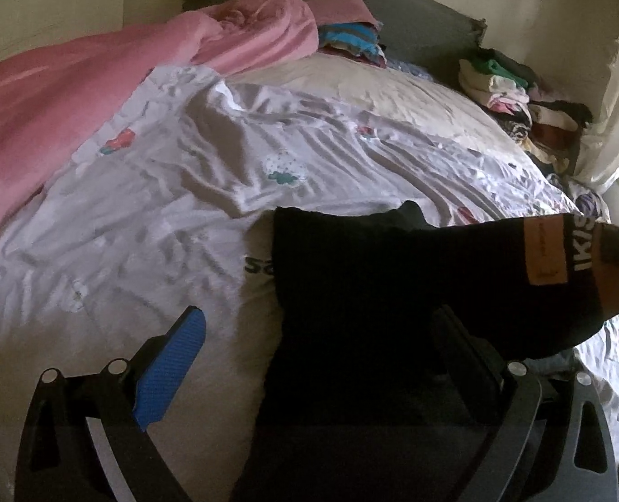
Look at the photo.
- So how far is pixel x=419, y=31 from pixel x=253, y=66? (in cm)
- Around 138.5cm
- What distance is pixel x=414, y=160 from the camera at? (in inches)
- Around 18.2in
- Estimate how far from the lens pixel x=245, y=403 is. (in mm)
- Around 167mm
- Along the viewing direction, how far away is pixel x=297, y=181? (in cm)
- Around 33.1cm
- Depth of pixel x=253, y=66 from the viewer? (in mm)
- Around 719mm
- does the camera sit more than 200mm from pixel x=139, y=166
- Yes
